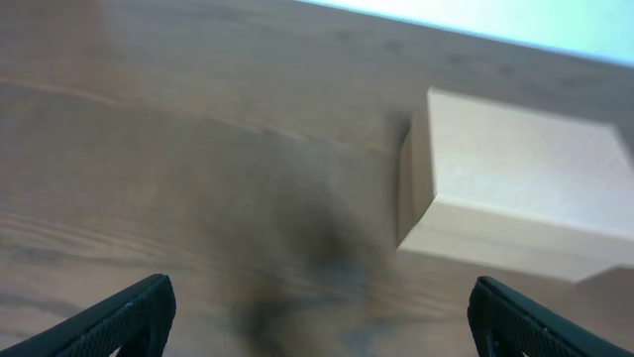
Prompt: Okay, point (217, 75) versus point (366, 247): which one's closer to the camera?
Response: Point (366, 247).

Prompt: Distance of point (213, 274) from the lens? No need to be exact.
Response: 0.29 m.

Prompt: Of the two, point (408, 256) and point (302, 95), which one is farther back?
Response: Point (302, 95).

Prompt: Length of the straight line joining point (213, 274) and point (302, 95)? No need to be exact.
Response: 0.26 m.

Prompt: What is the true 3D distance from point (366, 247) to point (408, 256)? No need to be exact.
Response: 0.04 m.

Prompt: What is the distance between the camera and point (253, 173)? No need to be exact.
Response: 0.36 m.

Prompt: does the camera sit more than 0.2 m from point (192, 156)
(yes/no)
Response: Yes.

